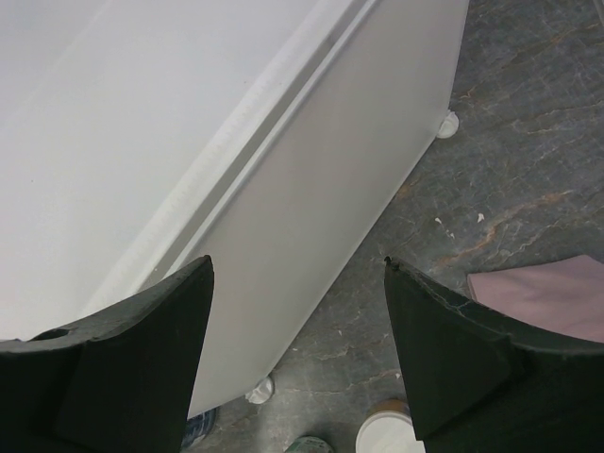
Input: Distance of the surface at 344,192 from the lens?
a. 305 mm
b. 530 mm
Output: a. 305 mm
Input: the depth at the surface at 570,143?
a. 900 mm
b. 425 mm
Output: b. 425 mm
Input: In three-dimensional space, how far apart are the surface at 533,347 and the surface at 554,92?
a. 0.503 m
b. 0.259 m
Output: a. 0.503 m
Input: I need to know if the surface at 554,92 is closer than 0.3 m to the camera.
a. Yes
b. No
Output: b. No
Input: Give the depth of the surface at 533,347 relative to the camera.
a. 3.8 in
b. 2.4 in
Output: b. 2.4 in
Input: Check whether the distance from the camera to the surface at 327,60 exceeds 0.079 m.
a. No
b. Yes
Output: b. Yes
